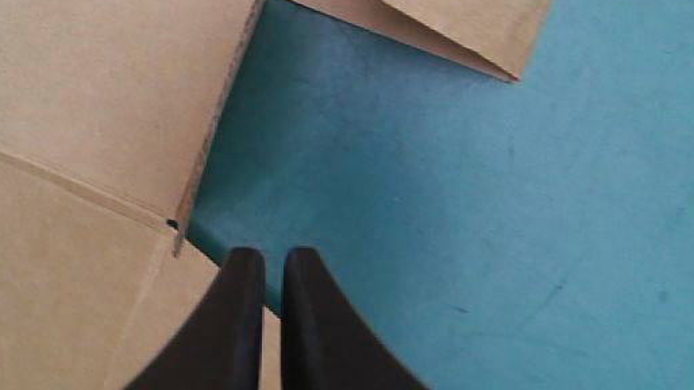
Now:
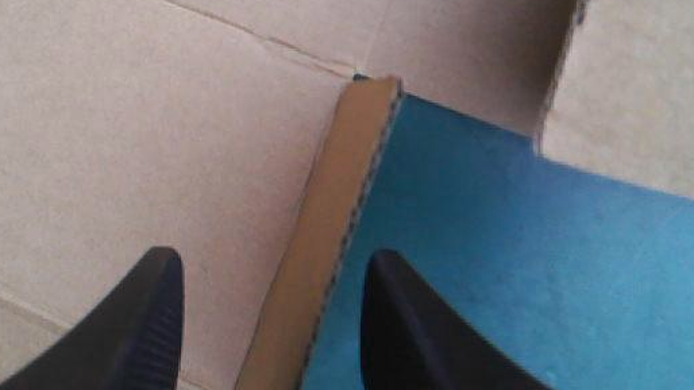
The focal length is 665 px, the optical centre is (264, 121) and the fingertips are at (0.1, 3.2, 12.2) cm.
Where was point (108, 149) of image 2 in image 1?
[87, 42]
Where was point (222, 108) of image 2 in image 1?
[172, 14]
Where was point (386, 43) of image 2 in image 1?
out of view
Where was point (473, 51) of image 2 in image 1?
out of view
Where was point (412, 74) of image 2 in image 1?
out of view
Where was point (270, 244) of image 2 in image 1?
[205, 109]
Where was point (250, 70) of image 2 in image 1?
out of view
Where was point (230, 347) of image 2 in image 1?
[175, 181]
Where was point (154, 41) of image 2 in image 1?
out of view
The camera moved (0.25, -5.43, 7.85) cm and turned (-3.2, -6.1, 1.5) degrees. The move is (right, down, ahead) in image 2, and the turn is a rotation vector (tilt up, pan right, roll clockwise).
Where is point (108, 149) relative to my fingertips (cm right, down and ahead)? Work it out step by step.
In image 1: (87, 42)
Lens distortion: small
Without the rotation = (87, 42) rotated by (3.2, 6.1, -1.5) degrees = (157, 10)
Disparity in y = 10 − 149 = -139 px
Pixels from centre = 10 − 121 = -111 px
Depth = (focal length × move down − pixels from centre × move ahead) ÷ disparity = (665 × (-5.43) − (-111) × 7.85) ÷ (-139) = (-3610.95 − (-871.35)) ÷ (-139) = -2739.6 ÷ (-139) = 19.7 cm
Right of the camera = (x − centre x) × depth ÷ focal length = (108 − 264) × 19.7 ÷ 665 = -4.6 cm
Down from the camera = (y − centre y) × depth ÷ focal length = (149 − 121) × 19.7 ÷ 665 = 0.8 cm
From the fingertips = (right, down, depth) − fingertips = (-4.6, 0.8, 19.7) − (0.1, 3.2, 12.2) = (-4.7, -2.4, 7.5) cm
Between the fingers? no
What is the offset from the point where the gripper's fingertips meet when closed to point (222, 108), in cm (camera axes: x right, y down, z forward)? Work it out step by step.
In image 1: (172, 14)
Lens distortion: small
Without the rotation = (172, 14) rotated by (3.2, 6.1, -1.5) degrees = (240, -22)
Disparity in y = -22 − 108 = -130 px
Pixels from centre = -22 − 121 = -143 px
Depth = (focal length × move down − pixels from centre × move ahead) ÷ disparity = (665 × (-5.43) − (-143) × 7.85) ÷ (-130) = (-3610.95 − (-1122.55)) ÷ (-130) = -2488.4 ÷ (-130) = 19.1 cm
Right of the camera = (x − centre x) × depth ÷ focal length = (222 − 264) × 19.1 ÷ 665 = -1.2 cm
Down from the camera = (y − centre y) × depth ÷ focal length = (108 − 121) × 19.1 ÷ 665 = -0.4 cm
From the fingertips = (right, down, depth) − fingertips = (-1.2, -0.4, 19.1) − (0.1, 3.2, 12.2) = (-1.3, -3.6, 6.9) cm
Between the fingers? no
